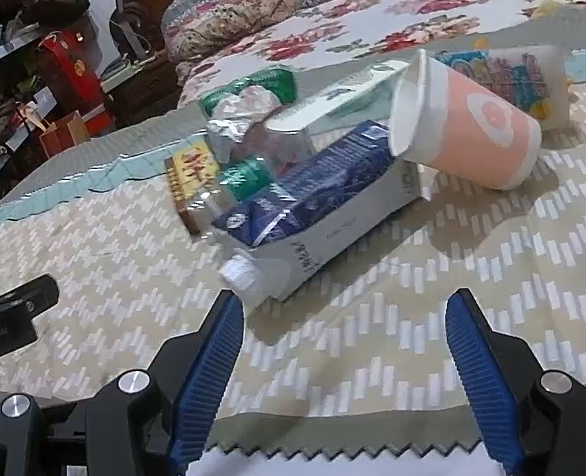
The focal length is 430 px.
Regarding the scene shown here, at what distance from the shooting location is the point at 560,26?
0.413 m

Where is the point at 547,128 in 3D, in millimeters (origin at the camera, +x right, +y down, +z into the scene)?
(175, -74, 249)

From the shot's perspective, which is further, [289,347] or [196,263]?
[196,263]

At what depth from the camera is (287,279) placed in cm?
23.2

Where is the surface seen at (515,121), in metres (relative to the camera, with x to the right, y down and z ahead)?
(0.127, -0.066, 0.213)

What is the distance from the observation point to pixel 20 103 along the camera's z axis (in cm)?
151.6

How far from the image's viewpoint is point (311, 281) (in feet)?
0.823

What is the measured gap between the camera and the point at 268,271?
22.4cm

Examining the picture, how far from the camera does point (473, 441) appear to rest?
14.7 cm

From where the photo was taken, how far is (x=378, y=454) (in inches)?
6.32

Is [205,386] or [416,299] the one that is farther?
[416,299]

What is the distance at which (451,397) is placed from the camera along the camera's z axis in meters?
0.166

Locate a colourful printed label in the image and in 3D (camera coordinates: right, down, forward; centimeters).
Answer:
(509,77), at (14.4, -10.7, 24.5)

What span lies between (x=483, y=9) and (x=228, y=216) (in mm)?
813

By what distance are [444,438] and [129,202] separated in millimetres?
385

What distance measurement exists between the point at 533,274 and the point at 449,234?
0.191 ft

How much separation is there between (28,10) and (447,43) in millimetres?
2113

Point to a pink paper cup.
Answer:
(464, 132)

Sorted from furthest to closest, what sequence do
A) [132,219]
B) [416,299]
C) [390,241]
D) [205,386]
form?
[132,219] > [390,241] > [416,299] > [205,386]
